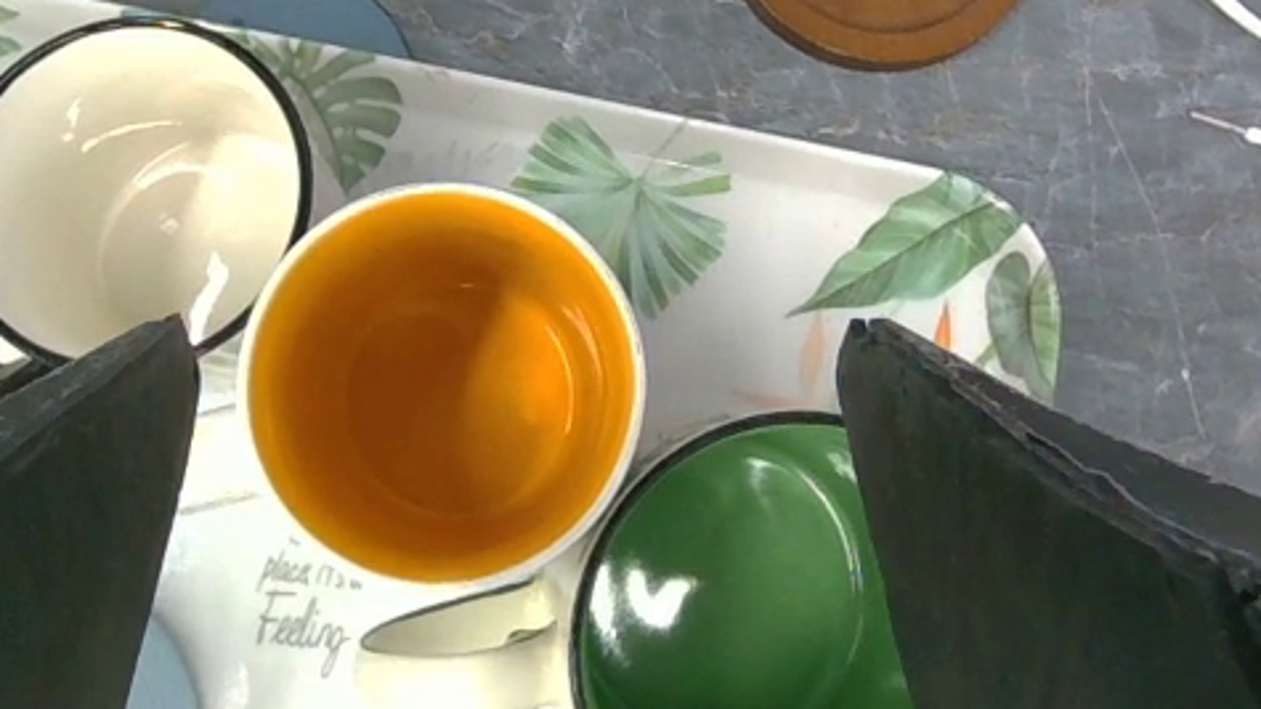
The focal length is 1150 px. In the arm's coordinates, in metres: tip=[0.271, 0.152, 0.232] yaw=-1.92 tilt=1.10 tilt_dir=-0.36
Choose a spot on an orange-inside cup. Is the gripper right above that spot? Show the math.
Orange-inside cup: at (442, 383)
Spot straight below the gripper: (517, 408)
Gap right in the image ≈ -0.023 m
Gap up in the image ≈ 0.008 m
Image right, in the arm's axes = (cos(yaw), sin(yaw)) = (cos(-1.92), sin(-1.92)) = (-0.342, -0.940)
Image up, in the arm's axes = (-sin(yaw), cos(yaw)) = (0.940, -0.342)
Move = gap right * image right + gap up * image up = -0.023 * (-0.342, -0.940) + 0.008 * (0.940, -0.342) = (0.015, 0.019) m
Goal = tip + move = (0.271, 0.152) + (0.015, 0.019) = (0.286, 0.171) m
Length of the move = sqrt(0.015^2 + 0.019^2) = 0.024 m
Lined up (within 0.02 m)? 0.024 >= 0.02, so no
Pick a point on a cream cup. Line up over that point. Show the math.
Cream cup: at (128, 184)
Spot straight below the gripper: (517, 408)
Gap right in the image ≈ -0.108 m
Gap up in the image ≈ 0.061 m
Image right, in the arm's axes = (cos(yaw), sin(yaw)) = (cos(-1.92), sin(-1.92)) = (-0.342, -0.940)
Image up, in the arm's axes = (-sin(yaw), cos(yaw)) = (0.940, -0.342)
Move = gap right * image right + gap up * image up = -0.108 * (-0.342, -0.940) + 0.061 * (0.940, -0.342) = (0.094, 0.081) m
Goal = tip + move = (0.271, 0.152) + (0.094, 0.081) = (0.365, 0.233) m
Length of the move = sqrt(0.094^2 + 0.081^2) = 0.124 m
Lined up before the move (within 0.02 m)? 0.124 >= 0.02, so no
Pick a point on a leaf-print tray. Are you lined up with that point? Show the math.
Leaf-print tray: at (999, 264)
Spot straight below the gripper: (517, 408)
Gap right in the image ≈ 0.156 m
Gap up in the image ≈ 0.045 m
Image right, in the arm's axes = (cos(yaw), sin(yaw)) = (cos(-1.92), sin(-1.92)) = (-0.342, -0.940)
Image up, in the arm's axes = (-sin(yaw), cos(yaw)) = (0.940, -0.342)
Move = gap right * image right + gap up * image up = 0.156 * (-0.342, -0.940) + 0.045 * (0.940, -0.342) = (-0.011, -0.162) m
Goal = tip + move = (0.271, 0.152) + (-0.011, -0.162) = (0.260, -0.010) m
Length of the move = sqrt((-0.011)^2 + (-0.162)^2) = 0.162 m
Lined up (within 0.02 m)? 0.162 >= 0.02, so no
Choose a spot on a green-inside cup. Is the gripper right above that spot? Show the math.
Green-inside cup: at (760, 635)
Spot straight below the gripper: (517, 408)
Gap right in the image ≈ 0.072 m
Gap up in the image ≈ -0.067 m
Image right, in the arm's axes = (cos(yaw), sin(yaw)) = (cos(-1.92), sin(-1.92)) = (-0.342, -0.940)
Image up, in the arm's axes = (-sin(yaw), cos(yaw)) = (0.940, -0.342)
Move = gap right * image right + gap up * image up = 0.072 * (-0.342, -0.940) + (-0.067) * (0.940, -0.342) = (-0.088, -0.045) m
Goal = tip + move = (0.271, 0.152) + (-0.088, -0.045) = (0.183, 0.107) m
Length of the move = sqrt((-0.088)^2 + (-0.045)^2) = 0.099 m
Lined up (within 0.02 m)? 0.099 >= 0.02, so no
